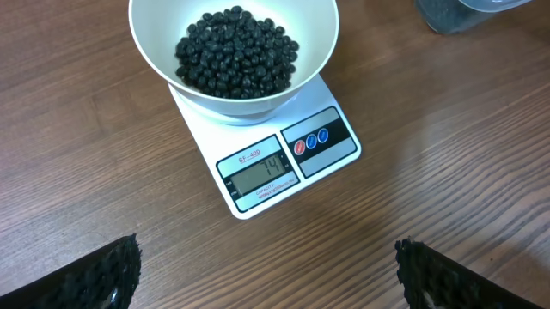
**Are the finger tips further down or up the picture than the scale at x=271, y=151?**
down

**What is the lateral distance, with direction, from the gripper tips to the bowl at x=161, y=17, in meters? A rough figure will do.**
0.10 to the left

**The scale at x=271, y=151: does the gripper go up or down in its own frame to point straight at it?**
down

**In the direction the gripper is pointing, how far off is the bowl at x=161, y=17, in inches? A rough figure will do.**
8

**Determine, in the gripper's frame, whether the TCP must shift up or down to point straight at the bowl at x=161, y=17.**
up

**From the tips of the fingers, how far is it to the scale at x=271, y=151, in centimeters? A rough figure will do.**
19

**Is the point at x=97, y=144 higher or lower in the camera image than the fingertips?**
higher

